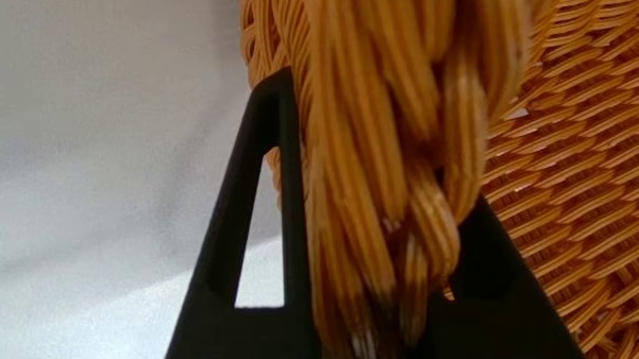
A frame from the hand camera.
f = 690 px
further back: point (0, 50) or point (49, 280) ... Point (49, 280)
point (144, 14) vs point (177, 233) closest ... Point (144, 14)
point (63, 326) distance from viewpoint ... 9.0 inches
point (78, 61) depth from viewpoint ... 6.5 inches
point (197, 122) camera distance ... 7.8 inches
